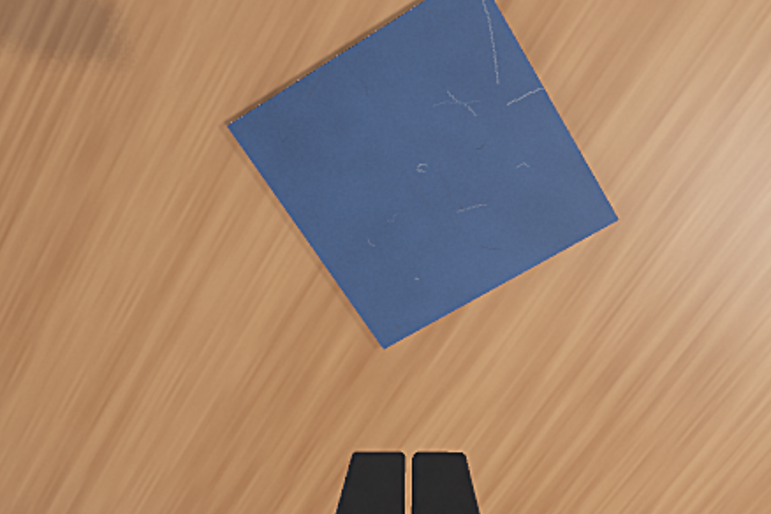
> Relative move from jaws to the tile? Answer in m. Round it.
Right by 0.00 m, then up by 0.01 m, then forward by 0.12 m
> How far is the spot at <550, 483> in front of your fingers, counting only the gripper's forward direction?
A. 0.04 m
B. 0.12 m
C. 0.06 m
B. 0.12 m
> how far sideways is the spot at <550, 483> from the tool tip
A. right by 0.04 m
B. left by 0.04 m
A. right by 0.04 m
